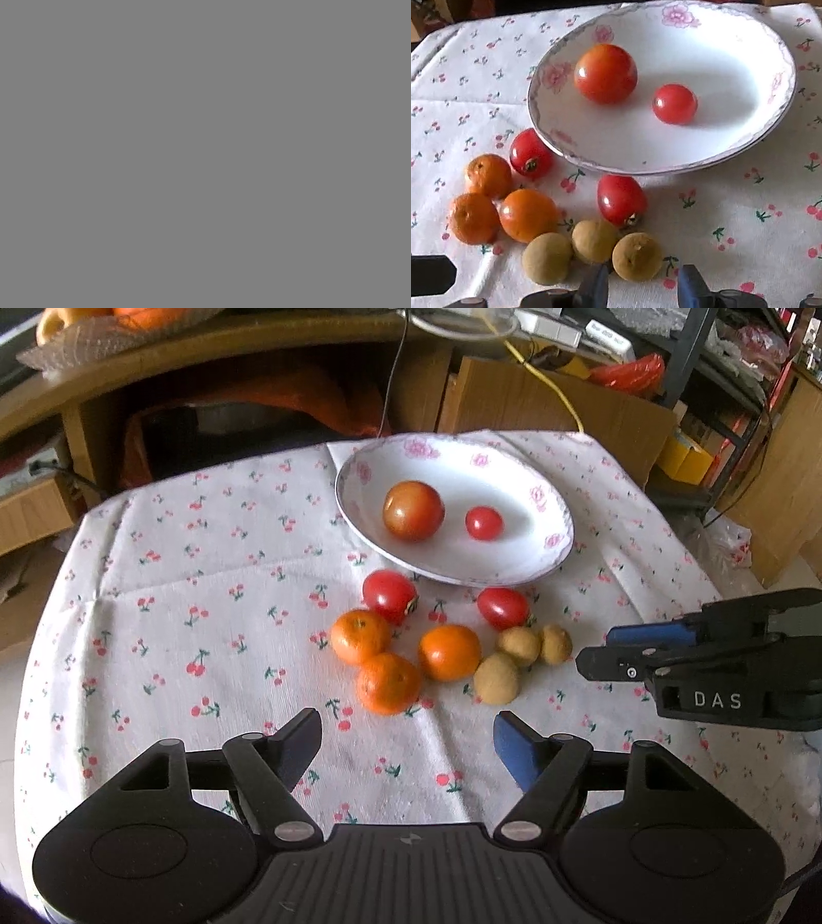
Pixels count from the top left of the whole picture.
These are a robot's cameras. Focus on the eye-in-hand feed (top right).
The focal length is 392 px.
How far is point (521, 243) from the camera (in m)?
0.23
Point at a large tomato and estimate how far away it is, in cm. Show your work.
Pixel: (605, 74)
Edge pixels: (581, 56), (631, 93)
Apparent size = √((631 − 581)² + (93 − 56)²) = 62 px
True size ≈ 4.3 cm
Distance = focal length × true size / apparent size = 392 × 4.3 / 62 = 27.2 cm
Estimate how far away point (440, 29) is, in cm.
45.4
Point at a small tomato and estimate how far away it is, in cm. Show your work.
Pixel: (674, 104)
Edge pixels: (653, 102), (697, 106)
Apparent size = √((697 − 653)² + (106 − 102)²) = 44 px
True size ≈ 2.9 cm
Distance = focal length × true size / apparent size = 392 × 2.9 / 44 = 25.8 cm
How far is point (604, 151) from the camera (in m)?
0.25
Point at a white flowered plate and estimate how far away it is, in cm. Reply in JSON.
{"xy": [764, 64], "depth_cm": 26.5}
